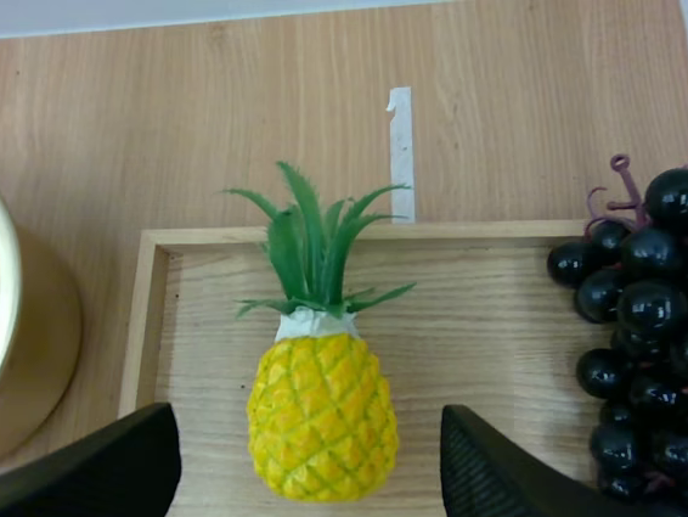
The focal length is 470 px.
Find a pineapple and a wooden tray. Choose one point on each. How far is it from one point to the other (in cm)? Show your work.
Pineapple: at (322, 419), depth ~ 16.2 cm
Wooden tray: at (489, 337), depth ~ 22.0 cm
Offset in the image plane ~ 7.6 cm
Depth offset = 22.0 - 16.2 = 5.8 cm
Straight-line distance = sqrt(offset in the image plane**2 + depth offset**2) = sqrt(7.6**2 + 5.8**2) = 9.6 cm
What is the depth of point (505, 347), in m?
0.22
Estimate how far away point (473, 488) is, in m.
0.09
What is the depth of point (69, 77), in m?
0.29
